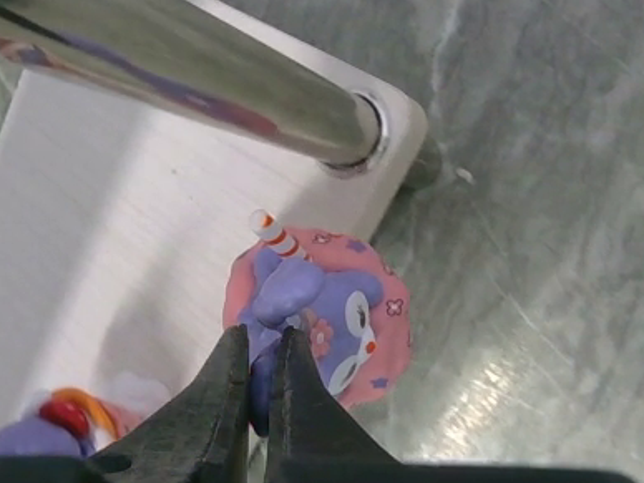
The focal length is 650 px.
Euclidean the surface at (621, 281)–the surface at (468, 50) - 4 in
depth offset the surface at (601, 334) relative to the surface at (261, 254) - 3 in
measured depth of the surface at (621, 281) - 10 in
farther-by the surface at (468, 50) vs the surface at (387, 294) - 4 in
